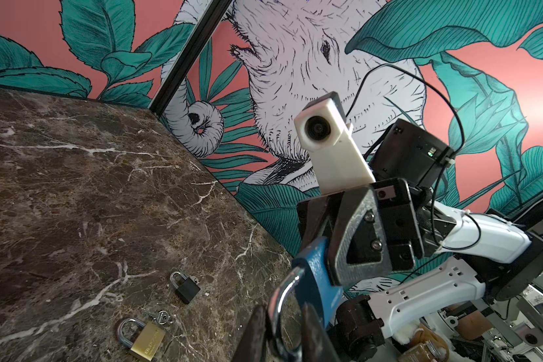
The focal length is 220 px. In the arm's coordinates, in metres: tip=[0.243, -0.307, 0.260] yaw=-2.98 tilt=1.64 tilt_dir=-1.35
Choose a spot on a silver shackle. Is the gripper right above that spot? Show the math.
Silver shackle: at (275, 307)
Spot straight below the gripper: below the picture
Offset right in the picture ≈ -0.008 m
Offset up in the picture ≈ -0.004 m
Picture right, in the arm's axes = (cos(yaw), sin(yaw)) = (cos(-2.98), sin(-2.98)) = (-0.987, -0.161)
Picture up, in the arm's axes = (-sin(yaw), cos(yaw)) = (0.161, -0.987)
Move = offset right × picture right + offset up × picture up = -0.008 × (-0.987, -0.161) + (-0.004) × (0.161, -0.987) = (0.007, 0.005) m
Target = tip + move = (0.243, -0.307) + (0.007, 0.005) = (0.250, -0.302) m
Length of the move = √(0.007² + 0.005²) = 0.009 m
Lined up (within 0.02 m)? 0.009 < 0.02, so yes
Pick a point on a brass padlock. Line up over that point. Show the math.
Brass padlock: at (146, 338)
Spot straight below the gripper: below the picture
Offset right in the picture ≈ -0.014 m
Offset up in the picture ≈ 0.121 m
Picture right, in the arm's axes = (cos(yaw), sin(yaw)) = (cos(-2.98), sin(-2.98)) = (-0.987, -0.161)
Picture up, in the arm's axes = (-sin(yaw), cos(yaw)) = (0.161, -0.987)
Move = offset right × picture right + offset up × picture up = -0.014 × (-0.987, -0.161) + 0.121 × (0.161, -0.987) = (0.033, -0.117) m
Target = tip + move = (0.243, -0.307) + (0.033, -0.117) = (0.276, -0.424) m
Length of the move = √(0.033² + (-0.117)²) = 0.122 m
Lined up before moving (within 0.02 m)? 0.122 ≥ 0.02, so no
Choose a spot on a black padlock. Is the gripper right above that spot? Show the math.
Black padlock: at (186, 288)
Spot straight below the gripper: below the picture
Offset right in the picture ≈ 0.002 m
Offset up in the picture ≈ 0.206 m
Picture right, in the arm's axes = (cos(yaw), sin(yaw)) = (cos(-2.98), sin(-2.98)) = (-0.987, -0.161)
Picture up, in the arm's axes = (-sin(yaw), cos(yaw)) = (0.161, -0.987)
Move = offset right × picture right + offset up × picture up = 0.002 × (-0.987, -0.161) + 0.206 × (0.161, -0.987) = (0.031, -0.204) m
Target = tip + move = (0.243, -0.307) + (0.031, -0.204) = (0.274, -0.511) m
Length of the move = √(0.031² + (-0.204)²) = 0.206 m
Lined up (within 0.02 m)? 0.206 ≥ 0.02, so no
